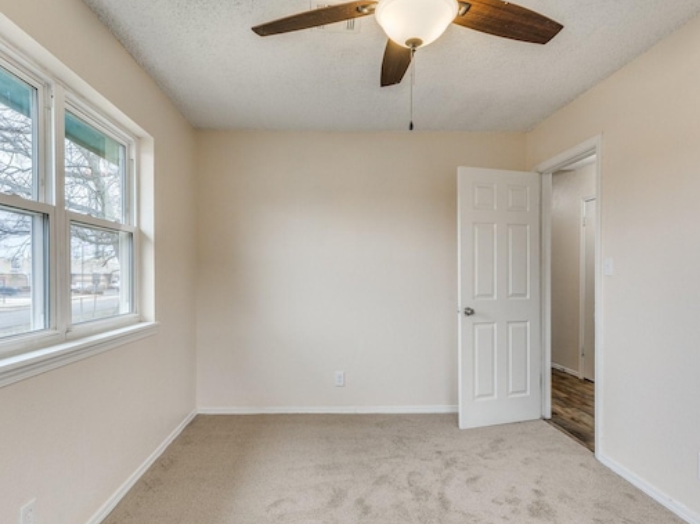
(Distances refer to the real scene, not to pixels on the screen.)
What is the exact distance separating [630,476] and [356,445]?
160cm

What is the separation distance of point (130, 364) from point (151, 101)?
159 centimetres

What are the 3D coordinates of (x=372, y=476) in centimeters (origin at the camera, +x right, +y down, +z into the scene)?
(13, 125, 212)

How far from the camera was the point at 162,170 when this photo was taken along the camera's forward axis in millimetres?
2547

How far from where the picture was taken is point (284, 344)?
312 cm

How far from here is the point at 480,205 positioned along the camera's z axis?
9.37ft

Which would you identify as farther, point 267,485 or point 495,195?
point 495,195

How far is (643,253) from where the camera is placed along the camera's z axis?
80.3 inches

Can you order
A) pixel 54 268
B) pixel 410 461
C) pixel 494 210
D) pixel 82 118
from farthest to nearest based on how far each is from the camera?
1. pixel 494 210
2. pixel 410 461
3. pixel 82 118
4. pixel 54 268

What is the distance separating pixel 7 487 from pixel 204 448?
1.32 meters

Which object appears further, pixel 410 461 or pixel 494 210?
pixel 494 210

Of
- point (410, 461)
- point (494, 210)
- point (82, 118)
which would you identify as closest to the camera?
point (82, 118)

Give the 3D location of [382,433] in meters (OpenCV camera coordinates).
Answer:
(0.24, 1.26, 2.69)

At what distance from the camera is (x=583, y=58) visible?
213 centimetres

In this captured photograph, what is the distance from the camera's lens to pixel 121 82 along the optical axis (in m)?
2.02

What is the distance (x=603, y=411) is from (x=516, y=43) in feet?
7.19

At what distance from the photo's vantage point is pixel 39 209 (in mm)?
1530

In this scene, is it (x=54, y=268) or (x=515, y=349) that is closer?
(x=54, y=268)

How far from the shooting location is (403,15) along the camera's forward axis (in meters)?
1.26

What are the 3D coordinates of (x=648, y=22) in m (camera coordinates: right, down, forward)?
(1.43, -1.14, 1.83)

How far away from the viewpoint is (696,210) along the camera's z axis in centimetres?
176

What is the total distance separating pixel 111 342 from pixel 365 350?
1.87 meters

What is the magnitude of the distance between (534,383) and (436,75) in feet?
7.82
